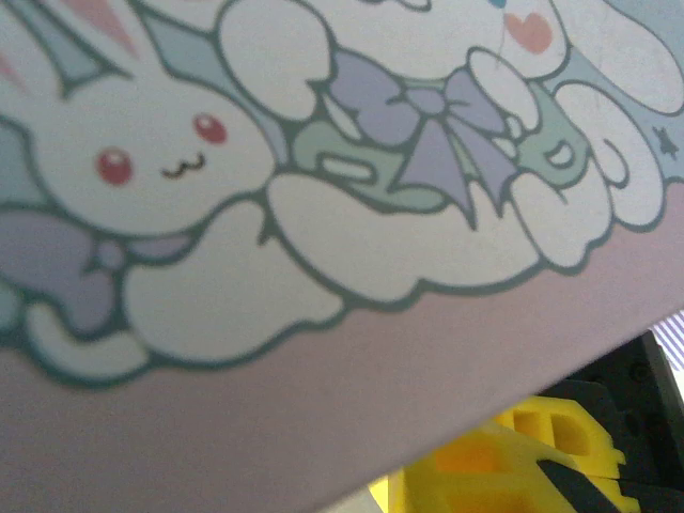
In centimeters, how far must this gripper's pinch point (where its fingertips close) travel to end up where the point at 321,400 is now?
4.9

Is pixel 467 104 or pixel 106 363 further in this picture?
pixel 467 104

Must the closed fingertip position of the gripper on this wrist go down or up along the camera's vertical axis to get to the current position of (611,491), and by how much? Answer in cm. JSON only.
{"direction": "down", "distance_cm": 2.5}

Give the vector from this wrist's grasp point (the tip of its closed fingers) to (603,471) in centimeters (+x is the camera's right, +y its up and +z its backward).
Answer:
(6.8, -2.0, -1.4)

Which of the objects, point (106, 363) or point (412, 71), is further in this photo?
point (412, 71)

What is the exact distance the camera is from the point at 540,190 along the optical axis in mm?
65

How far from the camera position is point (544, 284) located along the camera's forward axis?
6.1 centimetres

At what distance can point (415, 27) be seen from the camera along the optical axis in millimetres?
63

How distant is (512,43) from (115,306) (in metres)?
0.072

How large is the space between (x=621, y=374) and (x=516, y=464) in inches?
3.97

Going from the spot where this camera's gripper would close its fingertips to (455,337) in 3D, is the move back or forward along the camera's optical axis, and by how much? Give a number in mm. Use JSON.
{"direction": "back", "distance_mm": 38}

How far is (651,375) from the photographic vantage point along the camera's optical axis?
0.129 metres

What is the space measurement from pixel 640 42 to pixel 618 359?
10.3 cm

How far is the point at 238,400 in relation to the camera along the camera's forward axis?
4.4cm

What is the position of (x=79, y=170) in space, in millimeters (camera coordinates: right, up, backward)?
(-26, 9, -43)

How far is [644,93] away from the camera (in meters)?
0.079

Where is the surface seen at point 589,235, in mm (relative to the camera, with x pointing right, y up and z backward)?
(40, 4, -66)

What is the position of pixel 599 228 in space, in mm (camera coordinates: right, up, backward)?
(43, 5, -67)

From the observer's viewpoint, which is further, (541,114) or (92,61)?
(541,114)

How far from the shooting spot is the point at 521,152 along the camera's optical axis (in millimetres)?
65

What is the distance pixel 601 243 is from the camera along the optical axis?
0.067 meters

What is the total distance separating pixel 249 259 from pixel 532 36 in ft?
0.207

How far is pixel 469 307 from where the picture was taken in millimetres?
56

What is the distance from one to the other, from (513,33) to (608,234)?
0.122 ft

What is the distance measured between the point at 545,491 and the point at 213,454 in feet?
0.144
